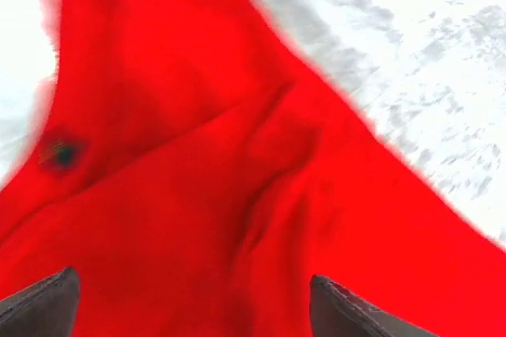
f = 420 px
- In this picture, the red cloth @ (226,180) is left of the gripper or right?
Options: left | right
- right
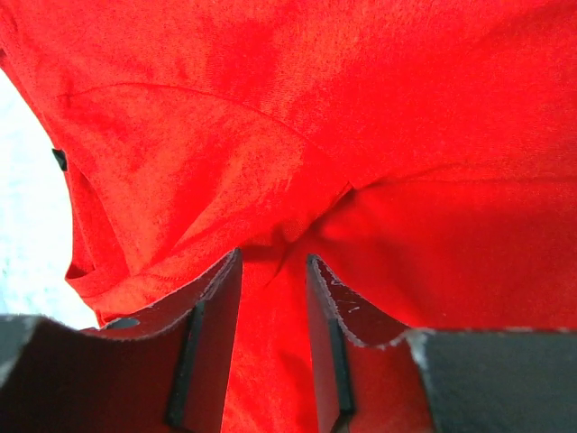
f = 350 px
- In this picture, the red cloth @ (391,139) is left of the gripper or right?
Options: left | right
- right
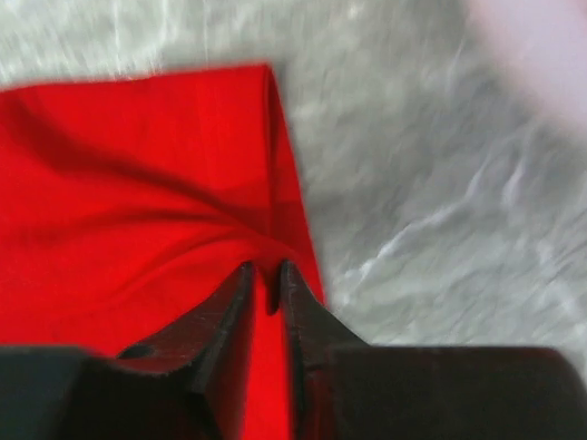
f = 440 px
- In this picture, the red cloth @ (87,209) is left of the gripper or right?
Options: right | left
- left
